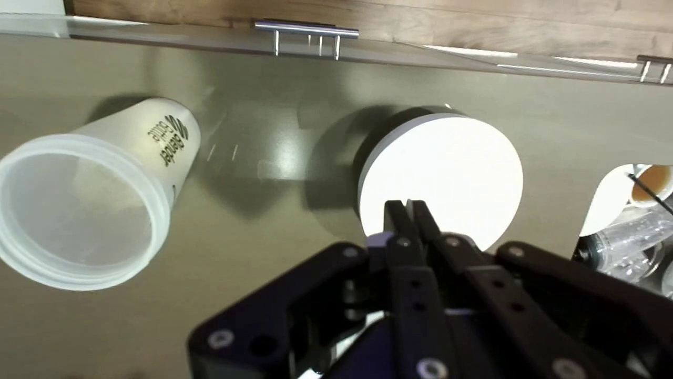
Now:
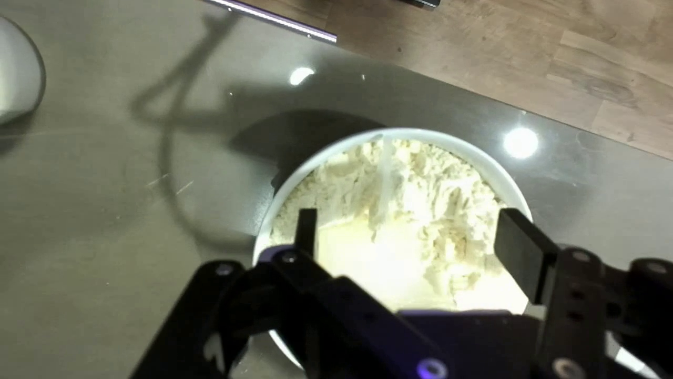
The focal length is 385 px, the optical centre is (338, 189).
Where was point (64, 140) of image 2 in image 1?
[217, 165]
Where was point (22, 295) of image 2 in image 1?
[212, 261]
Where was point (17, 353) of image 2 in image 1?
[217, 294]
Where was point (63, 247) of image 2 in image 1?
[230, 228]
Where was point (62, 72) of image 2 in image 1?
[207, 124]
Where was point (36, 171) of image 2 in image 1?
[204, 188]
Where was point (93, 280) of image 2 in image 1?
[252, 243]
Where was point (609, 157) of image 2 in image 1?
[568, 90]
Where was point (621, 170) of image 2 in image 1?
[577, 97]
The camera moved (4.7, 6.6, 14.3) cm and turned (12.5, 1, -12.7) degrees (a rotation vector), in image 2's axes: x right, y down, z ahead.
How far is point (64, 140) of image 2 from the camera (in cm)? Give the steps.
Same point in image 1: (217, 165)
Lens distortion: small
Without the rotation = (217, 165) rotated by (-12.5, -1, 12.7) degrees = (208, 222)
Parallax in x = 208 - 64 = 144 px
Pixels from centre = 208 - 338 = -130 px
Depth = (focal length * move right - pixels from centre * move ahead) / parallax = (385 * 4.7 - (-130) * 14.3) / 144 = (1809.5 - (-1859)) / 144 = 3668.5 / 144 = 25.5 cm
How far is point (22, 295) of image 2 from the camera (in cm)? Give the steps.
Same point in image 1: (212, 261)
Lens distortion: small
Without the rotation = (212, 261) rotated by (-12.5, -1, 12.7) degrees = (173, 320)
Parallax in x = 173 - 22 = 151 px
Pixels from centre = 173 - 338 = -165 px
Depth = (focal length * move right - pixels from centre * move ahead) / parallax = (385 * 4.7 - (-165) * 14.3) / 151 = (1809.5 - (-2359.5)) / 151 = 4169 / 151 = 27.6 cm
